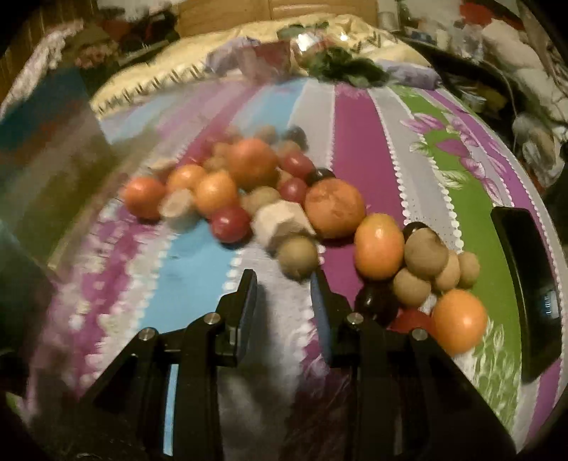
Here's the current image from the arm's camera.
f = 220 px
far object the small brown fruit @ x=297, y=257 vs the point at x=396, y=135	the point at x=396, y=135
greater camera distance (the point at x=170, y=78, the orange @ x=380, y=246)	the point at x=170, y=78
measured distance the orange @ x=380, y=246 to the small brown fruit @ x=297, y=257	1.8 inches
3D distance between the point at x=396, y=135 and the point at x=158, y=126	15.7 inches
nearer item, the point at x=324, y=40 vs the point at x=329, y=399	the point at x=329, y=399
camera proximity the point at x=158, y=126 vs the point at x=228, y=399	the point at x=228, y=399
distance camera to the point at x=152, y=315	4.9 inches
